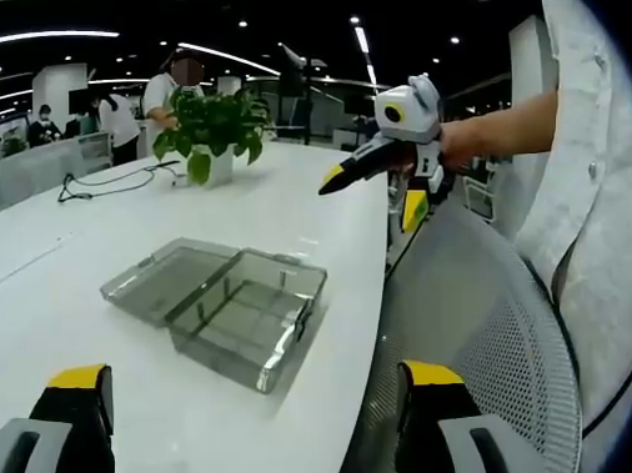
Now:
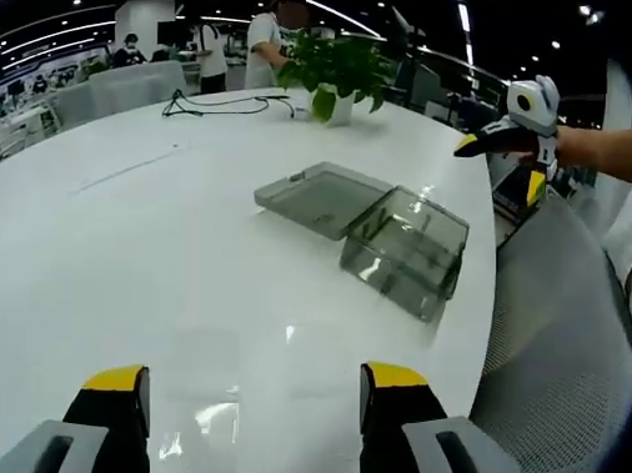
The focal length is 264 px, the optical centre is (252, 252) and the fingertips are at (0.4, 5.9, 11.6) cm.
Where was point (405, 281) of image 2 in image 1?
[231, 362]
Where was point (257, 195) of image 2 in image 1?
[104, 291]
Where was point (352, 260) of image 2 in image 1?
[186, 344]
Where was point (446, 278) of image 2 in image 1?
[291, 343]
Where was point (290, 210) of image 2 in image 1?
[129, 303]
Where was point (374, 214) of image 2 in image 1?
[210, 290]
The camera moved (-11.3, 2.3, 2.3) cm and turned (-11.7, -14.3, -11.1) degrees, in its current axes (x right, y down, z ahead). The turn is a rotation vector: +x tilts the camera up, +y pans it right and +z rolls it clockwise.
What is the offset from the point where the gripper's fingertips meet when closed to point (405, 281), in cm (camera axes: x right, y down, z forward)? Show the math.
Match in image 1: (231, 362)
Lens distortion: too large to triangulate
Estimated depth ≈ 20.1 cm
Right of the camera ≈ 13.3 cm
Down from the camera ≈ 2.6 cm
Offset = (right, down, depth) − fingertips = (13.3, 2.6, 20.1) − (0.4, 5.9, 11.6) = (12.9, -3.3, 8.5) cm
Would closing now pinch that exact spot? no
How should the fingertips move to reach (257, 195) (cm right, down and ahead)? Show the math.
Match in image 1: (104, 291)
Lens distortion: too large to triangulate
Estimated depth ≈ 29.4 cm
Right of the camera = (x − centre x) × depth ÷ focal length = (257 − 252) × 29.4 ÷ 264 = 0.6 cm
Down from the camera = (y − centre y) × depth ÷ focal length = (195 − 252) × 29.4 ÷ 264 = -6.3 cm
Offset = (right, down, depth) − fingertips = (0.6, -6.3, 29.4) − (0.4, 5.9, 11.6) = (0.2, -12.2, 17.8) cm
Would closing now pinch that exact spot? no
